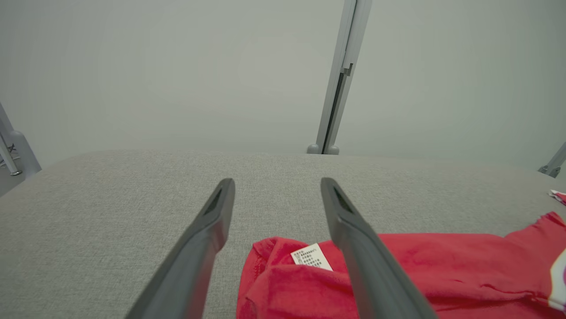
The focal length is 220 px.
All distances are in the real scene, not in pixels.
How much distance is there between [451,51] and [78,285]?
939 mm

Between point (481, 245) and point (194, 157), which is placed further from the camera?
point (194, 157)

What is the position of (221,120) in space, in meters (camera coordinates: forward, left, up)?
(0.703, 0.203, 0.158)

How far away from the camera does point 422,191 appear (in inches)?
13.12

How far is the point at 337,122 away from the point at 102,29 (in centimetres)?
71.7

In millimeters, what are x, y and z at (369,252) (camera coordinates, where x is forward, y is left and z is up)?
(66, -26, -26)

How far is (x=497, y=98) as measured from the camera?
28.50 inches

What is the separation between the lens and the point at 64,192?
27.2 centimetres

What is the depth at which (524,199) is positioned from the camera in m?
0.352

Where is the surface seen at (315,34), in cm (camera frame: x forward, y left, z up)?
(59.2, -8.8, 37.3)

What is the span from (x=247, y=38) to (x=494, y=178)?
0.661m

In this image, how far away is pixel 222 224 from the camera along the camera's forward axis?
0.081 meters

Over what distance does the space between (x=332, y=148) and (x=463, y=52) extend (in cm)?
48.9

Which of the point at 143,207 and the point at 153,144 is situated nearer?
the point at 143,207

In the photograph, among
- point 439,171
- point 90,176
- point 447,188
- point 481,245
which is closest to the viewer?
point 481,245

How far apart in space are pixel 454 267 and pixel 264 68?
61.8 cm

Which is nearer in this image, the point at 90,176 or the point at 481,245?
the point at 481,245

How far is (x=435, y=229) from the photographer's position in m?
0.260

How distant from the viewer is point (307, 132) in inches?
29.50

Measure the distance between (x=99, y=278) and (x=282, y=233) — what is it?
0.169 metres

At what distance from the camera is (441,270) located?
19.2cm

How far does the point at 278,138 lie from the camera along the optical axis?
2.478 ft

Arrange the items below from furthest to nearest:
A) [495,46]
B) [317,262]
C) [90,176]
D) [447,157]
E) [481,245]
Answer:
1. [447,157]
2. [495,46]
3. [90,176]
4. [481,245]
5. [317,262]
